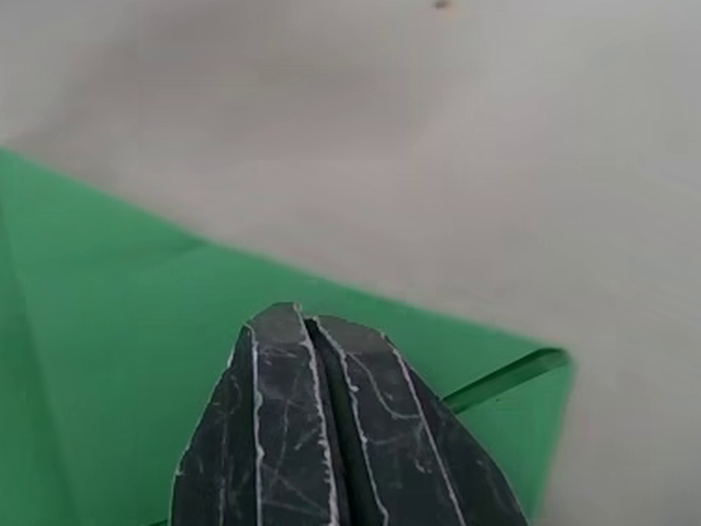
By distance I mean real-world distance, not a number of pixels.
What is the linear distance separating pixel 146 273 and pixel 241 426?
0.193 feet

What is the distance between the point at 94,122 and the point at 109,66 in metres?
0.020

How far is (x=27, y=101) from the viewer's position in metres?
0.157

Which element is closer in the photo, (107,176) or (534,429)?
(534,429)

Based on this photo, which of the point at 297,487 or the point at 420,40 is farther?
the point at 420,40

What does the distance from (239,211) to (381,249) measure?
2.7cm

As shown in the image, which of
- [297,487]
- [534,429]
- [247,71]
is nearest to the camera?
[297,487]

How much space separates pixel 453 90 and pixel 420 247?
4.0 cm

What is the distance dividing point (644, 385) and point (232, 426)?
6.3cm

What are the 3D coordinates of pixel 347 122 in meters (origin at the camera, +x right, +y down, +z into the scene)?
(-0.001, -0.027, 0.142)

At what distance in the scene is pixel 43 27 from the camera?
0.576ft

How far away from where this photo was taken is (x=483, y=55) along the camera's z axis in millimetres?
151

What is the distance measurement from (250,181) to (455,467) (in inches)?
3.16

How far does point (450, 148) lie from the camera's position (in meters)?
0.136

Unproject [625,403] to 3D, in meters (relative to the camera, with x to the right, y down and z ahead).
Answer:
(0.036, 0.019, 0.103)

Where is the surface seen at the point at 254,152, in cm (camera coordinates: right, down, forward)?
(-1.9, -2.1, 13.9)

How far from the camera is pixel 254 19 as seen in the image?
0.167m

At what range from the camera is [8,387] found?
0.357 feet

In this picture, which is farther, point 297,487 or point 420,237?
point 420,237

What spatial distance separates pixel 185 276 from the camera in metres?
0.118

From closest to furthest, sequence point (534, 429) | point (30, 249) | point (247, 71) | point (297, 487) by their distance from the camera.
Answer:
point (297, 487) < point (534, 429) < point (30, 249) < point (247, 71)

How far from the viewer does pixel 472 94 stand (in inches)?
5.67

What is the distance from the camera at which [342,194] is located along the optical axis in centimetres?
13.0
